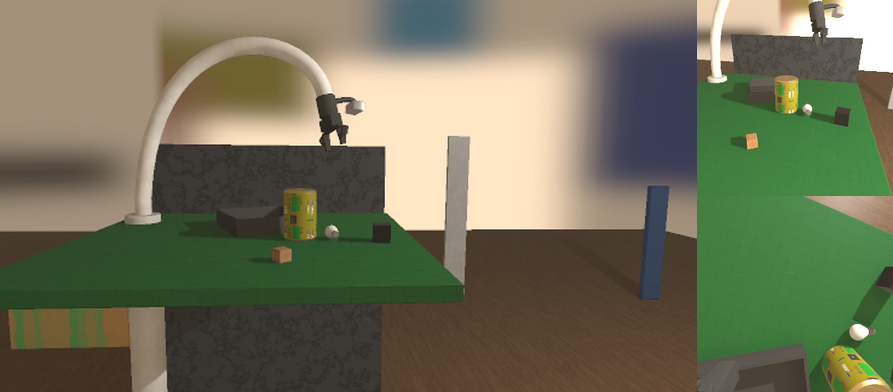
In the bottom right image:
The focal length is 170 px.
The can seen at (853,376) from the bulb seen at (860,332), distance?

~0.085 metres.

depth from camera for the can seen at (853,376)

~0.232 metres.

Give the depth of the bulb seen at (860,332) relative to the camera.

~0.293 metres.

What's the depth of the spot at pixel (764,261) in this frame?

~0.283 metres.

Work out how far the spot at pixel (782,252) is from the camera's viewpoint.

~0.285 metres.

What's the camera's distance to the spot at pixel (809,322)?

~0.309 metres.

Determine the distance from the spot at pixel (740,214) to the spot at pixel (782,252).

~0.086 metres.

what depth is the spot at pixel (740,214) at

~0.269 metres.

